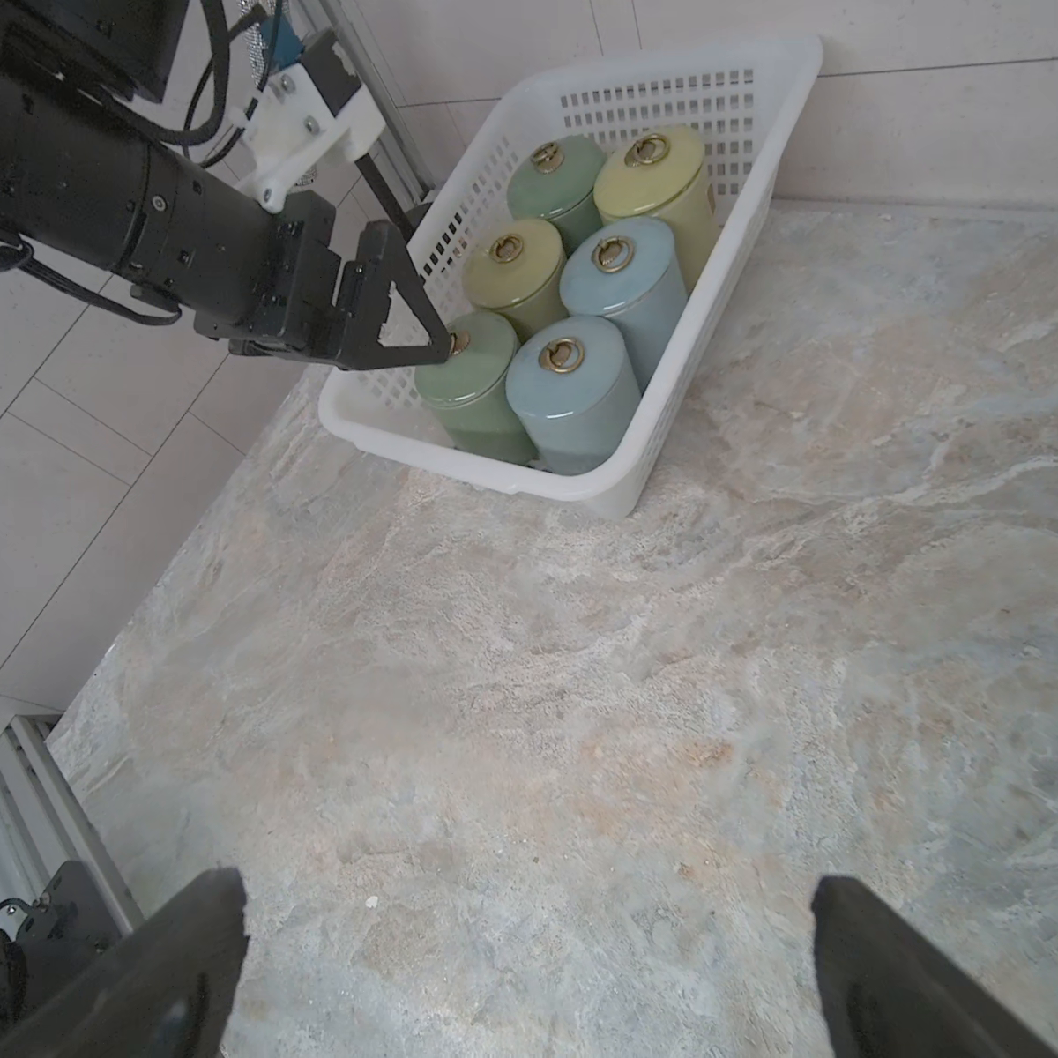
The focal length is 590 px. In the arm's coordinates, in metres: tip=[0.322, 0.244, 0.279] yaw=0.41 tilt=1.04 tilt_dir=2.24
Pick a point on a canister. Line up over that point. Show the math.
Canister: pixel (570, 383)
Where the gripper would land: (736, 917)
Offset right in the picture ≈ -0.045 m
Offset up in the picture ≈ 0.273 m
Picture right, in the arm's axes = (cos(yaw), sin(yaw)) = (cos(0.41), sin(0.41)) = (0.917, 0.399)
Picture up, in the arm's axes = (-sin(yaw), cos(yaw)) = (-0.399, 0.917)
Move = offset right * picture right + offset up * picture up = -0.045 * (0.917, 0.399) + 0.273 * (-0.399, 0.917) = (-0.150, 0.232) m
New position = tip + move = (0.322, 0.244) + (-0.150, 0.232) = (0.172, 0.476) m
Distance to move = sqrt((-0.150)^2 + 0.232^2) = 0.276 m
Lined up to begin with (within 0.02 m)? 0.276 >= 0.02, so no
